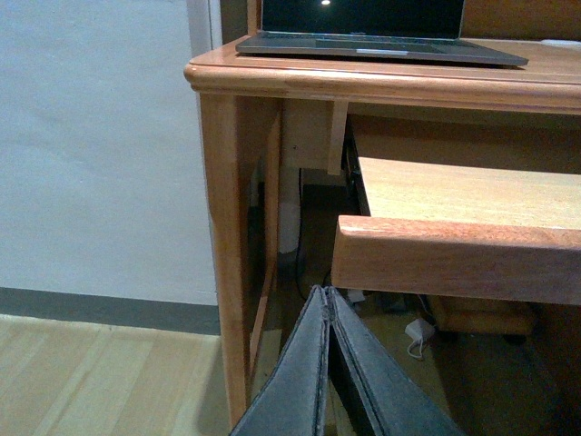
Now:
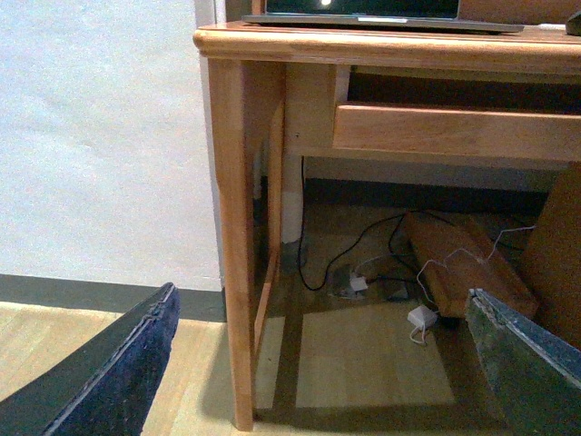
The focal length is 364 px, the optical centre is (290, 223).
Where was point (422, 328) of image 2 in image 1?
[420, 342]
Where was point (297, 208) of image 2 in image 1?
[294, 219]
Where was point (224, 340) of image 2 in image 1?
[219, 354]
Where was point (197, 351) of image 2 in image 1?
[192, 366]
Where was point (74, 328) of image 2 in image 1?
[69, 340]
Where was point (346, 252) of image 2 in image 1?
hidden
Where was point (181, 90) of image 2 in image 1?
[175, 107]
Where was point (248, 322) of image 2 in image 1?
[243, 347]
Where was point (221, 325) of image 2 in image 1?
[217, 338]
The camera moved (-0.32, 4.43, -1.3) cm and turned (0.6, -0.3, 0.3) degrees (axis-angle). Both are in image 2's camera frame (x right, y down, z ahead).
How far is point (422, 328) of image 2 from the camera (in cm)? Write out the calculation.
Same point in image 1: (420, 342)
Lens distortion: small
Corrected for the turn = (420, 342) rotated by (-0.6, 0.3, -0.3) degrees = (423, 346)
Disparity in y = 346 - 328 = 18 px
Pixels from centre = 346 - 223 = 123 px
Depth = (focal length × move down - pixels from centre × move ahead) / disparity = (364 × 4.43 - 123 × (-1.3)) / 18 = (1612.52 - (-159.9)) / 18 = 1772.42 / 18 = 98.5 cm
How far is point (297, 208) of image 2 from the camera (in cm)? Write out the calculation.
Same point in image 1: (294, 219)
Lens distortion: small
Corrected for the turn = (294, 219) rotated by (-0.6, 0.3, -0.3) degrees = (296, 223)
Disparity in y = 223 - 208 = 15 px
Pixels from centre = 223 - 223 = 0 px
Depth = (focal length × move down - pixels from centre × move ahead) / disparity = (364 × 4.43 - 0 × (-1.3)) / 15 = (1612.52 - 0) / 15 = 1612.52 / 15 = 107.5 cm
